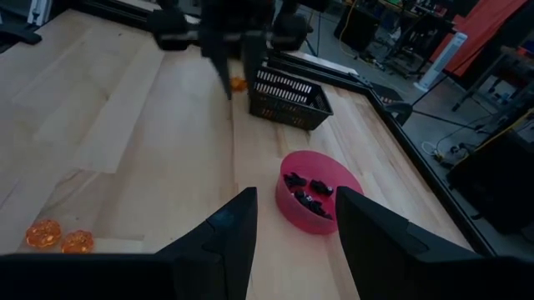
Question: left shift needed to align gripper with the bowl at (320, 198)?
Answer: no

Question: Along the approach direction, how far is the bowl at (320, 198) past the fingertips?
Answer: 24.3 cm in the pointing direction.

